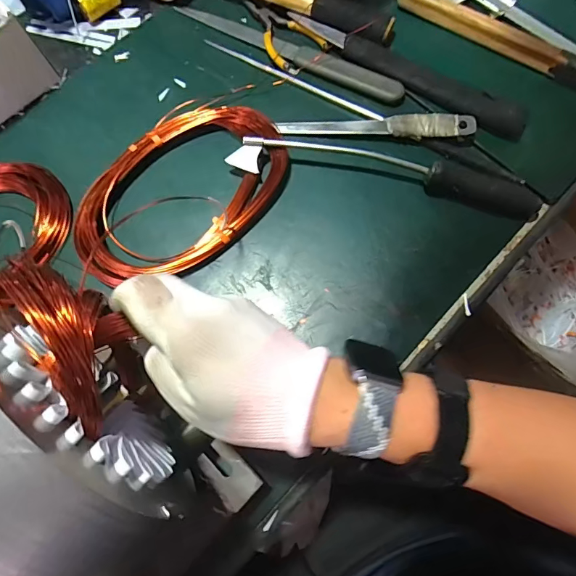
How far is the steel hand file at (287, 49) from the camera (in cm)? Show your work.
Edges: (180, 9), (404, 97)
True span ~ 25.8 cm
Span in pixels = sqrt((404 - 180)**2 + (97 - 9)**2) = 241 px
Focal length ~ 410 px
Depth = focal length * true span / span in pixels = 410 * 25.8 / 241 = 43.9 cm
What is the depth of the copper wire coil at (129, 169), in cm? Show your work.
Edges: (88, 273), (275, 126)
True span ~ 22.2 cm
Span in pixels = sqrt((275 - 88)**2 + (273 - 126)**2) = 238 px
Depth = focal length * true span / span in pixels = 410 * 22.2 / 238 = 38.2 cm
